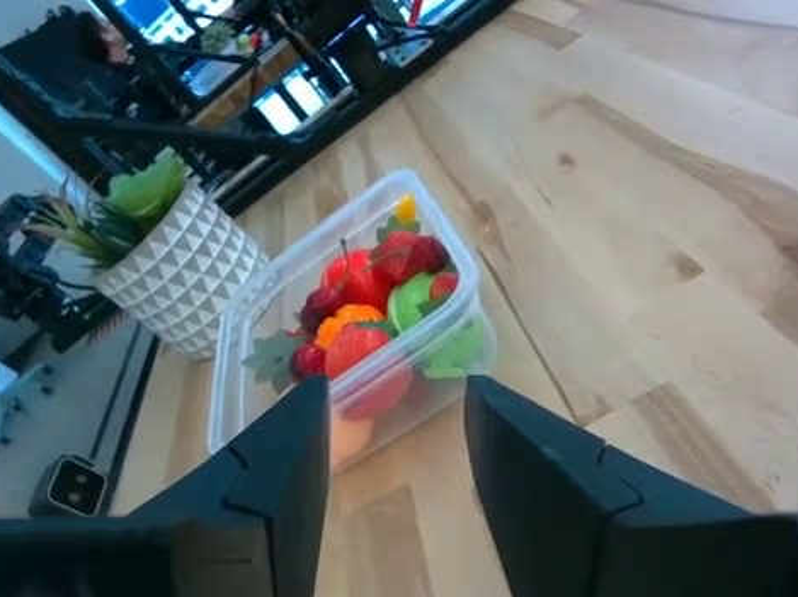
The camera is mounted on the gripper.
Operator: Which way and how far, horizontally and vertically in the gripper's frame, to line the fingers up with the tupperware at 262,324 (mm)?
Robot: Left by 81 millimeters / down by 101 millimeters.
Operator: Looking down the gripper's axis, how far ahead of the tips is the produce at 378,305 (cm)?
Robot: Approximately 22.3 centimeters.
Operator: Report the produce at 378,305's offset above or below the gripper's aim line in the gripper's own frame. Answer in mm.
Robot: Down by 66 millimeters.
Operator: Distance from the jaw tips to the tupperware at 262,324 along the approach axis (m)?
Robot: Approximately 0.277 meters.
